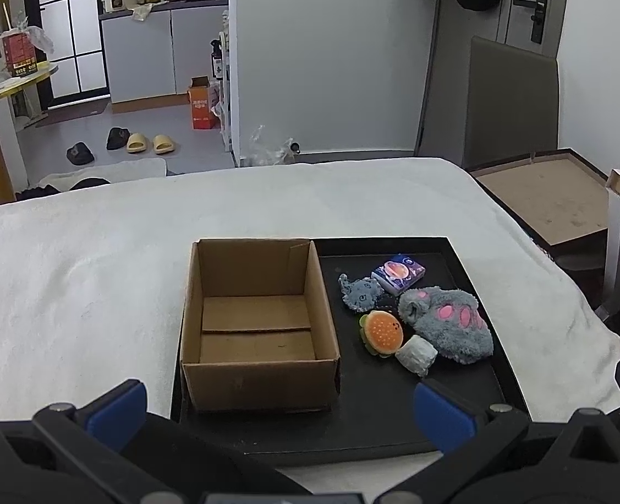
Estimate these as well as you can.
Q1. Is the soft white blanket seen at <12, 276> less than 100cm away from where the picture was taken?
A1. Yes.

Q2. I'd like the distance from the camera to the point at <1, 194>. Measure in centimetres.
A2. 106.9cm.

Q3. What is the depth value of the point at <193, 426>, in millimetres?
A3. 393mm.

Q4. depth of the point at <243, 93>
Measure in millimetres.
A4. 1663mm.

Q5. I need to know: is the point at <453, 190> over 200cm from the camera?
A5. No.

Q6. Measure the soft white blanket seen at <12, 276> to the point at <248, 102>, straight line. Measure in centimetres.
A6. 133.3cm.

